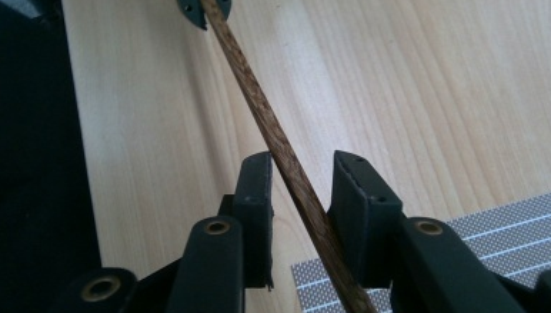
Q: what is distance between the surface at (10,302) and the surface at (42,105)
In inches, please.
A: About 4.7 in apart.
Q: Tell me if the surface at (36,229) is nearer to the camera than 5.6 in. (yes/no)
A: No
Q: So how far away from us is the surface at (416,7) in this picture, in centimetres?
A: Maybe 21.5 cm.
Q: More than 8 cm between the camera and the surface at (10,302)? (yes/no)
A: Yes
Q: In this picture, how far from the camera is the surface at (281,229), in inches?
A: Its depth is about 7.0 in.
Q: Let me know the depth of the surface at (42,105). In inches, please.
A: The depth is 8.0 in.
